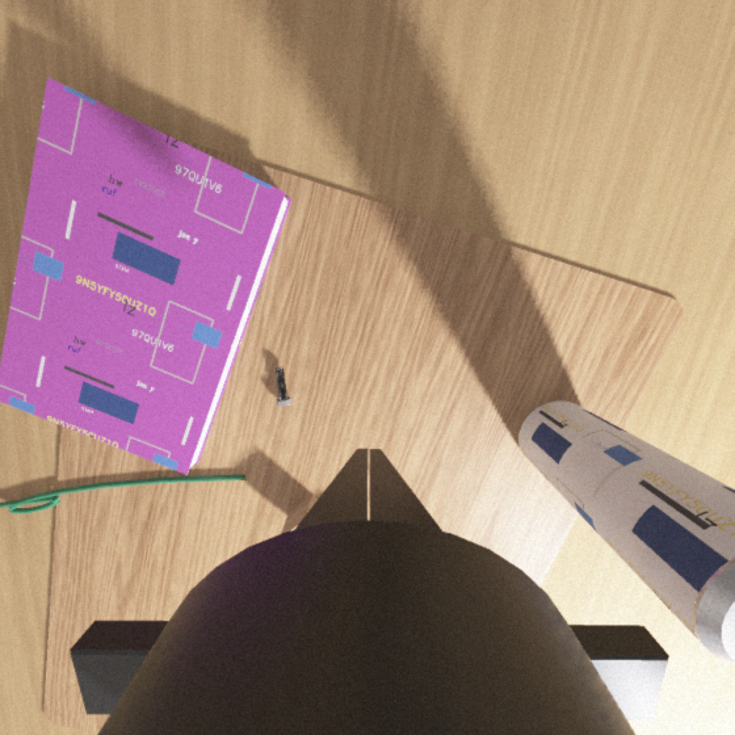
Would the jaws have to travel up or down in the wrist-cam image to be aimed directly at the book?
up
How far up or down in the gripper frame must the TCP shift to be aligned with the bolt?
up: 0.008 m
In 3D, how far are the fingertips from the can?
0.116 m
